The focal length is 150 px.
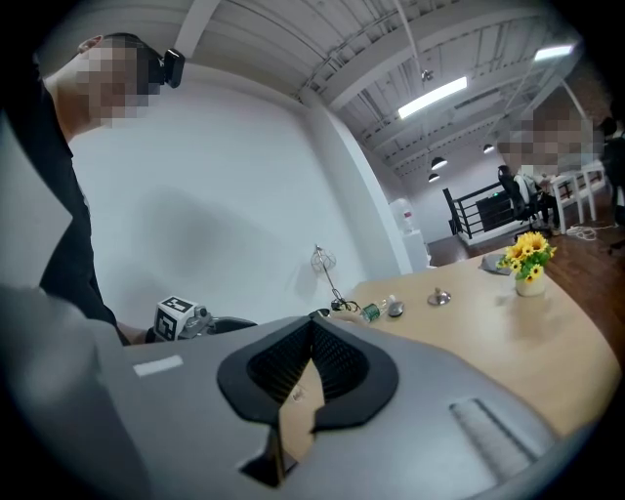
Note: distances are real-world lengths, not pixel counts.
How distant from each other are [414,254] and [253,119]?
210.2cm

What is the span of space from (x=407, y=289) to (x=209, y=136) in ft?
4.361

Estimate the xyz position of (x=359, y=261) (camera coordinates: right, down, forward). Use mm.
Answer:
(385, 112, 1193)

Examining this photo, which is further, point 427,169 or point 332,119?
point 427,169

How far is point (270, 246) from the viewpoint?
2.239 feet

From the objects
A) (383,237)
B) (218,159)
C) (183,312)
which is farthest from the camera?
(383,237)

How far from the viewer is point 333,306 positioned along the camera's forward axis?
796 mm

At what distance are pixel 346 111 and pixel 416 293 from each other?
267.6cm

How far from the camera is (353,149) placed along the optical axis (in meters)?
1.283

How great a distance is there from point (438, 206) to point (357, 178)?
477.2 cm

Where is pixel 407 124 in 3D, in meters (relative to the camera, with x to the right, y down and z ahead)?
(1.844, -2.419, 2.093)

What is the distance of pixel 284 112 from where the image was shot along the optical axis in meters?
1.144

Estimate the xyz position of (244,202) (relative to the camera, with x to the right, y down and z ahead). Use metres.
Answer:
(-0.327, -0.215, 0.648)

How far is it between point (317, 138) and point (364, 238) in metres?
1.108

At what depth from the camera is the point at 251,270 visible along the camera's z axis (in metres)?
0.587

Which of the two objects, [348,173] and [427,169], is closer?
[348,173]

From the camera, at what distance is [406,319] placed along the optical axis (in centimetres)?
46.9

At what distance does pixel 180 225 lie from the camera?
1.428 ft

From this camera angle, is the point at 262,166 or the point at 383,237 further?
the point at 383,237

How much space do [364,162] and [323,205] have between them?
0.854 metres

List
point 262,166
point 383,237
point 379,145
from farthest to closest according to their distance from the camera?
point 379,145 > point 383,237 > point 262,166

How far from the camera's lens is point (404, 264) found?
1321mm

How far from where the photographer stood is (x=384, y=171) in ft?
12.004
